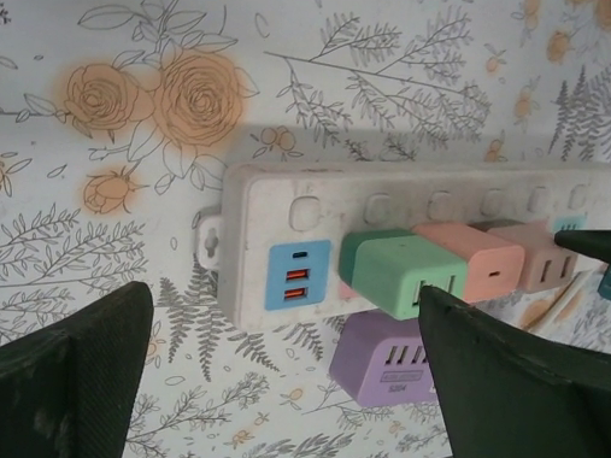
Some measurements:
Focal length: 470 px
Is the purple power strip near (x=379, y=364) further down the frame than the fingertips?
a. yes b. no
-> a.
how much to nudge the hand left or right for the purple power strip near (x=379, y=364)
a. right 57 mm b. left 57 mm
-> a.
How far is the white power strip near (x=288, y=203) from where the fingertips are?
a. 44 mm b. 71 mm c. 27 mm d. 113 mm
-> b.
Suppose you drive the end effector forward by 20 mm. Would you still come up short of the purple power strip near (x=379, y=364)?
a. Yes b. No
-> a.
